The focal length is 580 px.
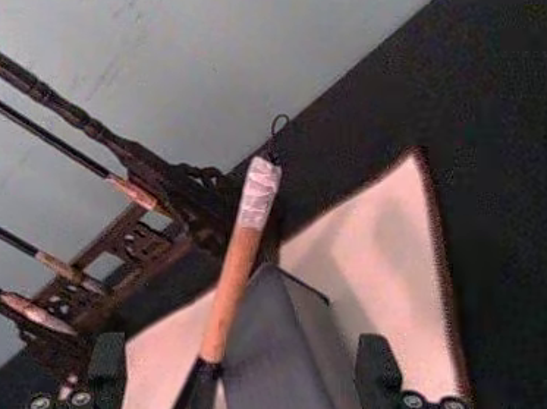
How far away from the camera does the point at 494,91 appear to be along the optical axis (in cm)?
34.1

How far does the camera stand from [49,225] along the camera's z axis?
2.274 ft

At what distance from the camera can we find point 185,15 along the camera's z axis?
1.573 feet

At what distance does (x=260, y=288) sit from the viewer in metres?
0.335

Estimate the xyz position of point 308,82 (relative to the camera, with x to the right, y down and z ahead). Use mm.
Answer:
(31, -111, 524)

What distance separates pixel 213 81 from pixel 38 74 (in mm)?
170

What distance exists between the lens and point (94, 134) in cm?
36.3

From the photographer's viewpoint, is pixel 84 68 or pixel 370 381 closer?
pixel 370 381

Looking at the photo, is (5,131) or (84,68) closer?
(84,68)

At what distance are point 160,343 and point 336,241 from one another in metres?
0.214

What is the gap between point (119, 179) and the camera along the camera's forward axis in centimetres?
37.9

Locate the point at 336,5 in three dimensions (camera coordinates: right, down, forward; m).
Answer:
(0.051, -0.163, 0.468)

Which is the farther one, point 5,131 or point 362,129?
point 5,131

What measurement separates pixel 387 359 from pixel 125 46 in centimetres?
42.3

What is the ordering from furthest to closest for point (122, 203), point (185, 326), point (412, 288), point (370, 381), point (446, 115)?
point (122, 203) > point (185, 326) > point (446, 115) > point (412, 288) > point (370, 381)

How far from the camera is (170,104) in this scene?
550mm

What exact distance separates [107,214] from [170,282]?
0.163m

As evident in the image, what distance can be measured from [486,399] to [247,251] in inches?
4.93

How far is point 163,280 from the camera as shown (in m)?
0.570

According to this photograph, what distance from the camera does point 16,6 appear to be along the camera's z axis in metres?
0.479

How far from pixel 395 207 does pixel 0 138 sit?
0.443 m

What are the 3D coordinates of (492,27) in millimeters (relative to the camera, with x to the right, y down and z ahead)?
(138, -113, 375)

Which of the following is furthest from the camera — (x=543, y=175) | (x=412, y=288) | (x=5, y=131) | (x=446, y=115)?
(x=5, y=131)
